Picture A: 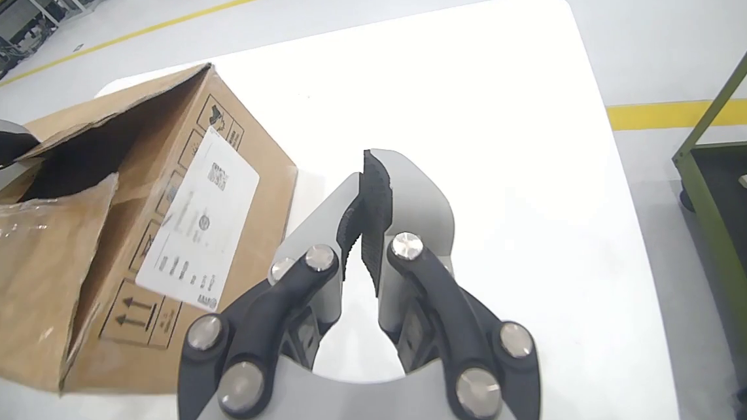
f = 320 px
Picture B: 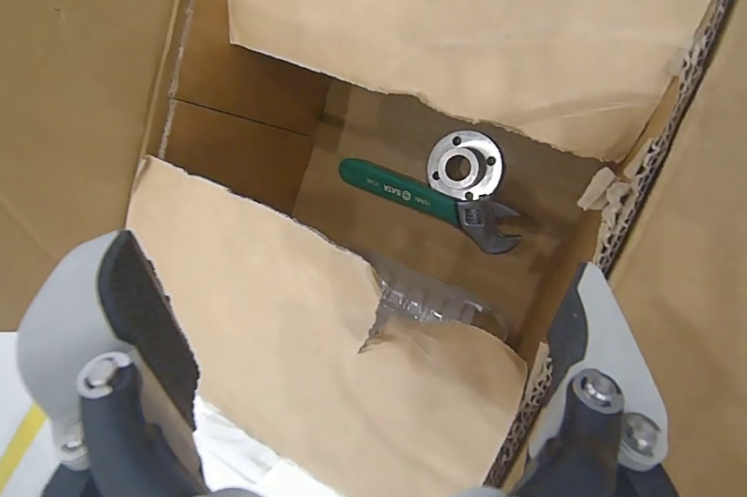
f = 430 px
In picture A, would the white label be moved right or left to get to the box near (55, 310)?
Left.
